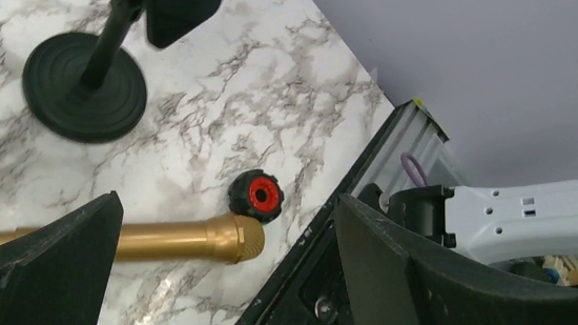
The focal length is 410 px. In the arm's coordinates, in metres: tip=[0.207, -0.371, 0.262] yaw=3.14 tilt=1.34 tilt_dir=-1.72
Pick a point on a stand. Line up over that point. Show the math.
Stand: pixel (84, 90)
Spot straight below the gripper: (83, 278)
Offset right in the picture ≈ -0.027 m
Offset up in the picture ≈ 0.162 m
Picture right, in the arm's axes = (cos(yaw), sin(yaw)) = (cos(3.14), sin(3.14)) = (-1.000, 0.002)
Picture up, in the arm's axes = (-sin(yaw), cos(yaw)) = (-0.002, -1.000)
Move = offset right × picture right + offset up × picture up = -0.027 × (-1.000, 0.002) + 0.162 × (-0.002, -1.000) = (0.027, -0.162) m
Target = tip + move = (0.207, -0.371) + (0.027, -0.162) = (0.234, -0.533) m
Distance to move = √(0.027² + (-0.162)²) = 0.164 m
Lined up to begin with (within 0.02 m)? 0.164 ≥ 0.02, so no
